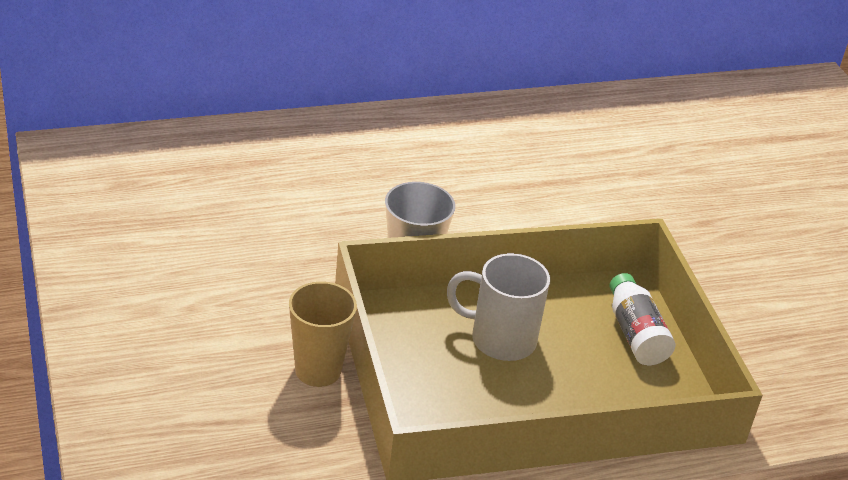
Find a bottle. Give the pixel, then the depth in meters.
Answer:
[641,321], 1.590 meters

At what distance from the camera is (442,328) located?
1.61m

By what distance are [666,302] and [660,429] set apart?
0.25m

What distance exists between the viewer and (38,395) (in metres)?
2.14

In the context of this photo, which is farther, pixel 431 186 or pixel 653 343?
pixel 431 186

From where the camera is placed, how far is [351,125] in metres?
1.92

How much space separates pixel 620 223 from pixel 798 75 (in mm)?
611

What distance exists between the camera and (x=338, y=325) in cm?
146.1

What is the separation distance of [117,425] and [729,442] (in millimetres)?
653

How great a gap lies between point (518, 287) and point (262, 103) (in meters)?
0.51

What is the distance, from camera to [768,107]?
205.8 centimetres

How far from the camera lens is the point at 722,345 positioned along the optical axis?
154.5 centimetres

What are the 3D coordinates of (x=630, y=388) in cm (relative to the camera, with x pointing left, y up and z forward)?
(-23.1, -16.6, 156.8)

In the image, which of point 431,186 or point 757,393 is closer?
point 757,393

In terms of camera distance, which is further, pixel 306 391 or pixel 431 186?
pixel 431 186

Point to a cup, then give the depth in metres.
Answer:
(320, 341), 1.472 metres

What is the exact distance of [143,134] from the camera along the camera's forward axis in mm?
1853

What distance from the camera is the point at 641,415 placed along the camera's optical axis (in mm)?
1452

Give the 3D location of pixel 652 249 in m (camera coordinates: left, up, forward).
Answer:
(-0.280, -0.012, 1.715)
